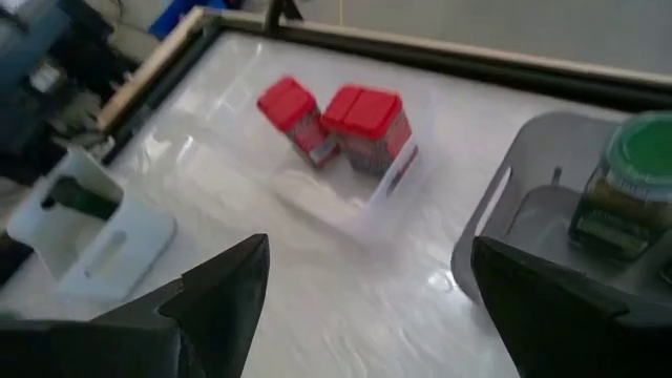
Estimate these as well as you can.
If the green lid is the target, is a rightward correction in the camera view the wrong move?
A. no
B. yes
A. no
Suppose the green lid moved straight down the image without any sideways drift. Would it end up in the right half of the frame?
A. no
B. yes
B. yes
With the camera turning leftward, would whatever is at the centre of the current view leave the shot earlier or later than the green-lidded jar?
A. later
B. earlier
A. later
